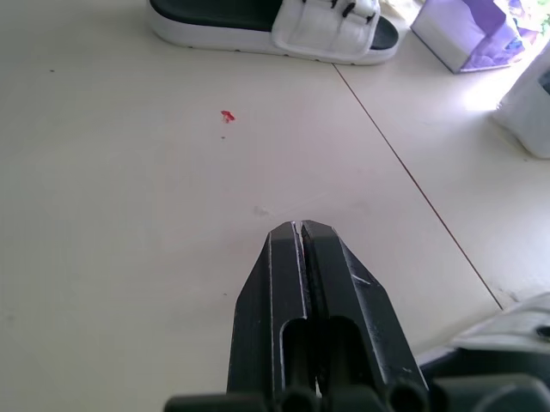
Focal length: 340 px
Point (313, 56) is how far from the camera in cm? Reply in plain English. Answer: Estimated at 31.7 centimeters.
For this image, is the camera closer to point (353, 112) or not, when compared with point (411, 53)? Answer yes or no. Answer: Yes.
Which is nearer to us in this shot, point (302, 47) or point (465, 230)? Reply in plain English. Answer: Point (465, 230) is closer.
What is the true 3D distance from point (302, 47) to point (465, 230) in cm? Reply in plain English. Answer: approx 21.8 centimeters
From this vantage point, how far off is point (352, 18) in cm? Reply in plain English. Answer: Roughly 32.6 centimeters.
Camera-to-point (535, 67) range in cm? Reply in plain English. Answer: About 30.6 centimeters from the camera.
